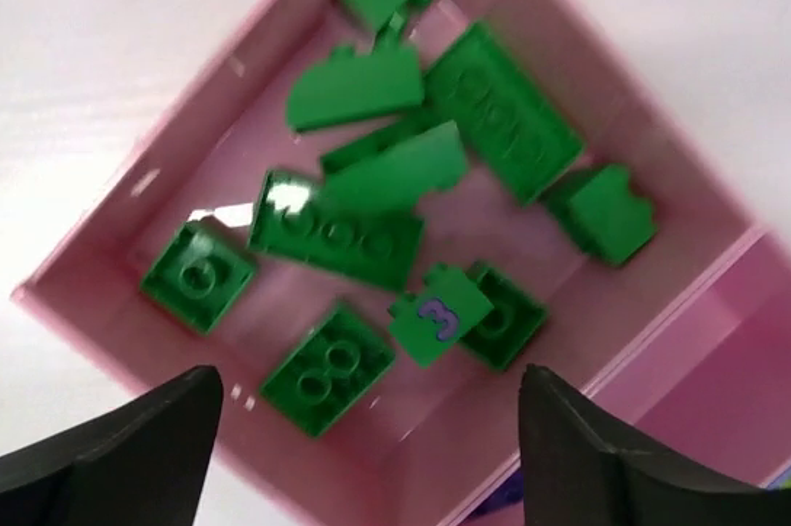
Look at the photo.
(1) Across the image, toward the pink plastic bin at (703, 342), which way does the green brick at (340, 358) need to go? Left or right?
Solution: Right.
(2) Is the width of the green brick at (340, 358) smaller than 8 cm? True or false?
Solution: True.
